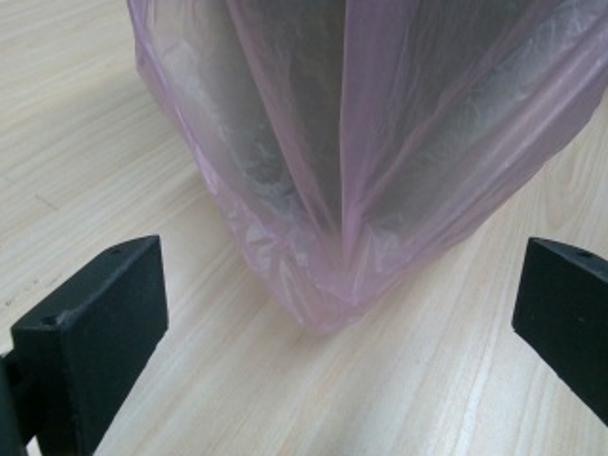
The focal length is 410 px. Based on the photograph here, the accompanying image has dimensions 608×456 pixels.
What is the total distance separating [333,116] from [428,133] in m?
0.035

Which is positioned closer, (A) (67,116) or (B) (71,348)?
(B) (71,348)

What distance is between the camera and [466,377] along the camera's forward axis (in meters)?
0.193

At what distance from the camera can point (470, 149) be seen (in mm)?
149

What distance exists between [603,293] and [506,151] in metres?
0.086

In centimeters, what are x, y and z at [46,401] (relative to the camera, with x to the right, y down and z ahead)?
(-3.9, 2.7, 6.2)

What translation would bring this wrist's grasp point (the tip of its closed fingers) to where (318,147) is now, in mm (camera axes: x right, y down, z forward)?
(-5, -36, 34)

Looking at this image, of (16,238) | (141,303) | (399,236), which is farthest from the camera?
(16,238)

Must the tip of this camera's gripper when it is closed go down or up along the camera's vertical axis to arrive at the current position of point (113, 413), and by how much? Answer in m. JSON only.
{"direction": "down", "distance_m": 0.025}

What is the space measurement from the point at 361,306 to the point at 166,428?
93 mm

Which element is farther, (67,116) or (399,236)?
(67,116)

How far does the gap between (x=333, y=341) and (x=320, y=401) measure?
0.098 feet

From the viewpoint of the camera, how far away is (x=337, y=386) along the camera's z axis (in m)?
0.184

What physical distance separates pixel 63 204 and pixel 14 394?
20.6 cm

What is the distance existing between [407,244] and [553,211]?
0.170 m

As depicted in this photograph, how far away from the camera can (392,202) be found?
6.24 inches

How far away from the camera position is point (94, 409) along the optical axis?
67 millimetres

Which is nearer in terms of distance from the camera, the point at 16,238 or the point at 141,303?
the point at 141,303

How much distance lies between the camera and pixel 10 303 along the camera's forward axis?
0.633ft

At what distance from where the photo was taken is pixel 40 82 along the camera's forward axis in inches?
12.21

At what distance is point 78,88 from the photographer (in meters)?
0.310

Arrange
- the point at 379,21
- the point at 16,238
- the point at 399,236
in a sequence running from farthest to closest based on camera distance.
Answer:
the point at 16,238 > the point at 399,236 > the point at 379,21

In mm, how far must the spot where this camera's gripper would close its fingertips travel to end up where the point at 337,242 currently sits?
51

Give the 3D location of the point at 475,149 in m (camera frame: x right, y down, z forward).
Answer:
(0.062, -0.029, 0.149)

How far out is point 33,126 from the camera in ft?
0.909

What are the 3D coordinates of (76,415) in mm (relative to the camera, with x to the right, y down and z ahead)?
(-35, 29, 63)

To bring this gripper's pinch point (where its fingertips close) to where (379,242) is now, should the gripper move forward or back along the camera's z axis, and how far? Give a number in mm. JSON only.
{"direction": "forward", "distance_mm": 50}
